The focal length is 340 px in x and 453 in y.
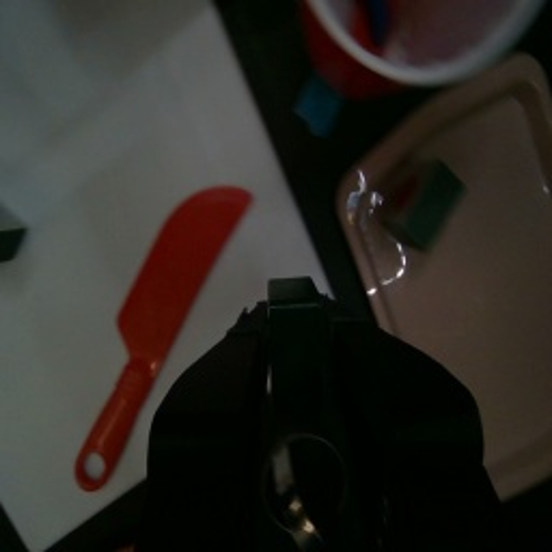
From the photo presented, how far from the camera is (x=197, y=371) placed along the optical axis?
9.0cm

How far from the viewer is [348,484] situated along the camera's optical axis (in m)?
0.088

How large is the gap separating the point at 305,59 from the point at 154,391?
19.7 centimetres

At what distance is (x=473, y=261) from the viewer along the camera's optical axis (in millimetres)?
237

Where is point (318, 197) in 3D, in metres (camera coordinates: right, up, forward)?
(0.027, 0.040, 0.227)

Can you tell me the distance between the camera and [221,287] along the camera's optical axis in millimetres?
230

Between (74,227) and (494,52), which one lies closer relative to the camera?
(494,52)

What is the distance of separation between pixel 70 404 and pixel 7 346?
0.167 ft

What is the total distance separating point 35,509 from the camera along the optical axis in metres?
0.247

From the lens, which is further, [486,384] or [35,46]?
[486,384]

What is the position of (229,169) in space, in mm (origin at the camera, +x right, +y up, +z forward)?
(-32, 53, 221)

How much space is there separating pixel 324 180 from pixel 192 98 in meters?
0.094

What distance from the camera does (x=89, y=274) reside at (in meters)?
0.226

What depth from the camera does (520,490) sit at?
0.843ft

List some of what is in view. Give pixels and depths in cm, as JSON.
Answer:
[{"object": "pink tray", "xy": [494, 152], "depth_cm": 22.8}]

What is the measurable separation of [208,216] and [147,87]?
7.1 centimetres

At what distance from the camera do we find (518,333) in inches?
9.64

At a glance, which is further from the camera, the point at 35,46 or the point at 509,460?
the point at 509,460
